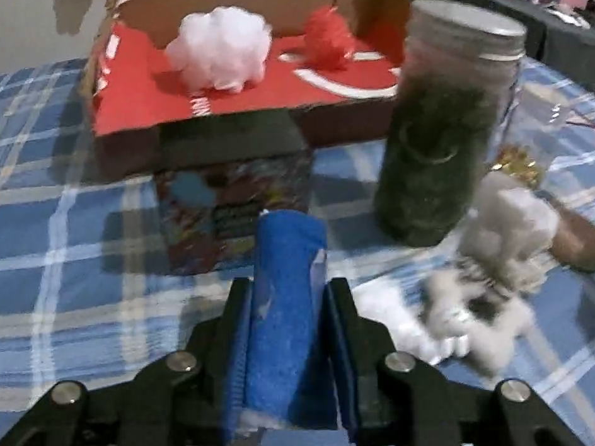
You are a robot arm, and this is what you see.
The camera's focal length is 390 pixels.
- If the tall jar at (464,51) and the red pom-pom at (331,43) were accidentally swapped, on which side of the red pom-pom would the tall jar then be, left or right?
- left
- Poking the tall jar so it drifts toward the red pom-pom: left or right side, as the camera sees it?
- right
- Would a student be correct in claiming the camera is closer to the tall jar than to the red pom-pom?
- yes
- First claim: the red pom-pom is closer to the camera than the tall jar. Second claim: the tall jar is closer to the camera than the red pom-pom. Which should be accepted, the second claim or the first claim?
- the second claim
